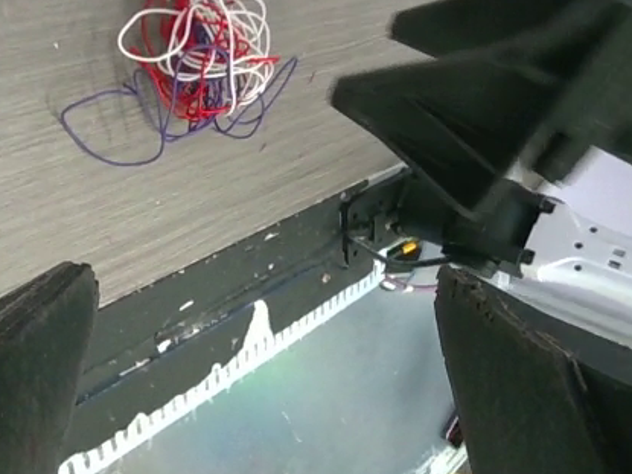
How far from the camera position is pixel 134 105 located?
1.207 ft

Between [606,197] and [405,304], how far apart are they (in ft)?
1.050

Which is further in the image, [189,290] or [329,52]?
[329,52]

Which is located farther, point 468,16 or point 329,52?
point 329,52

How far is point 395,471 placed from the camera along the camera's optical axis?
32.71 inches

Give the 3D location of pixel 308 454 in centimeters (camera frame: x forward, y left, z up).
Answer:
(64.8, 0.9, -23.0)

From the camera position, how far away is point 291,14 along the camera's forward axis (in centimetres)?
44.4

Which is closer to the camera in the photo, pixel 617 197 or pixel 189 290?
pixel 189 290

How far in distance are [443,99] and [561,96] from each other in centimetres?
4.4

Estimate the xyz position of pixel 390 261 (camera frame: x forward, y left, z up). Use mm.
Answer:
(640, -78, -25)

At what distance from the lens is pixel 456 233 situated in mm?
569

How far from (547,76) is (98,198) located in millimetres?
274

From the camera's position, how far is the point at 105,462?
43.8 centimetres

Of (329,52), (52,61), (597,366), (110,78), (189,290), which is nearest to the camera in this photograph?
(597,366)

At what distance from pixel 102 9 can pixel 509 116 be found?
240mm

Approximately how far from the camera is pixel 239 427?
0.545m

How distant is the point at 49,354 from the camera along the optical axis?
0.380ft

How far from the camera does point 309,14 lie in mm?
458

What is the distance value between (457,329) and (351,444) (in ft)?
2.028

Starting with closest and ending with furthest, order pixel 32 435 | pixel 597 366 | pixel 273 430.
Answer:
pixel 597 366
pixel 32 435
pixel 273 430

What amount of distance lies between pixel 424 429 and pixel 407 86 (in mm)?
716

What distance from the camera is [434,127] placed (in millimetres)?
238

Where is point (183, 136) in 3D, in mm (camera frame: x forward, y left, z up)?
(402, 91, 69)
